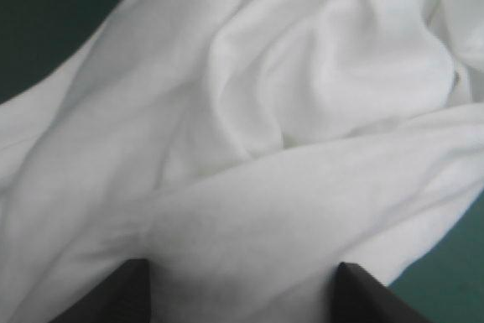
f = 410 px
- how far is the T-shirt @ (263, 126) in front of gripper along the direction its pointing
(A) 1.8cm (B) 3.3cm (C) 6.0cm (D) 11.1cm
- (A)
